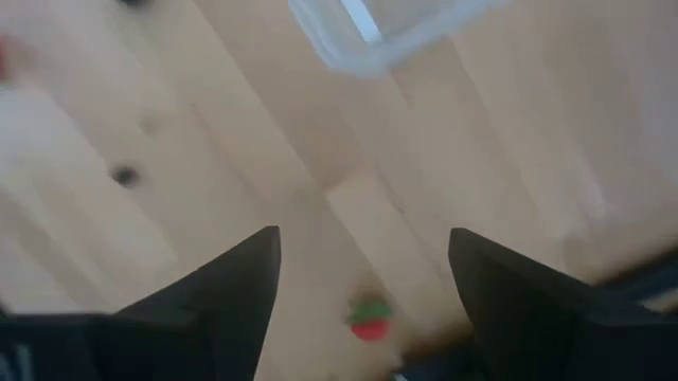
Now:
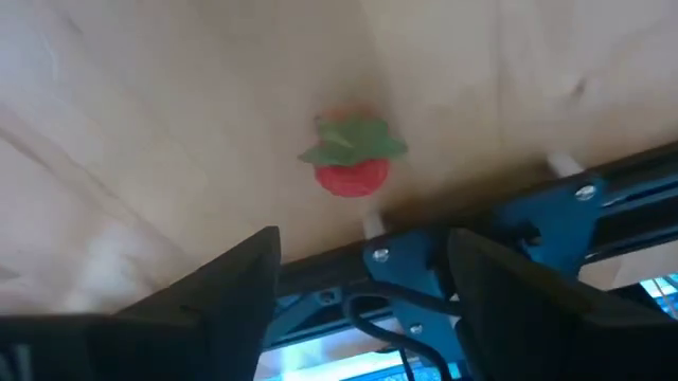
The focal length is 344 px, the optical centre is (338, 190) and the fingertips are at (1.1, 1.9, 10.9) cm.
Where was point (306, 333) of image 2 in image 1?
out of view
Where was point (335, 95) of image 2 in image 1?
[355, 289]
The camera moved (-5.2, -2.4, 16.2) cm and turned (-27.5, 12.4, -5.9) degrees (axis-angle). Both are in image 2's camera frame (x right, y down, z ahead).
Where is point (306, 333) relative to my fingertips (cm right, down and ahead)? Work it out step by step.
Match in image 1: out of view, so can't triangulate
Estimated depth ≈ 22.7 cm
Right of the camera ≈ -2.1 cm
Down from the camera ≈ 9.6 cm
From the fingertips = (right, down, depth) - fingertips = (-2.1, 9.6, 22.7) - (1.1, 1.9, 10.9) = (-3.2, 7.7, 11.8) cm
Between the fingers? no
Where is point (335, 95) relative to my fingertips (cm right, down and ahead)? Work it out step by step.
Match in image 1: (355, 289)
Lens distortion: small
Corrected for the turn = (355, 289) rotated by (27.5, -12.4, 5.9) degrees = (277, 117)
Disparity in x = 277 - 335 = -58 px
Pixels from centre = 277 - 338 = -61 px
Depth = (focal length * move right - pixels from centre * move ahead) / disparity = (344 * (-5.2) - (-61) * 16.2) / (-58) = (-1788.8 - (-988.2)) / (-58) = -800.6 / (-58) = 13.8 cm
Right of the camera = (x - centre x) * depth / focal length = (335 - 338) * 13.8 / 344 = -0.1 cm
Down from the camera = (y - centre y) * depth / focal length = (95 - 190) * 13.8 / 344 = -3.8 cm
From the fingertips = (right, down, depth) - fingertips = (-0.1, -3.8, 13.8) - (1.1, 1.9, 10.9) = (-1.2, -5.7, 2.9) cm
Between the fingers? no
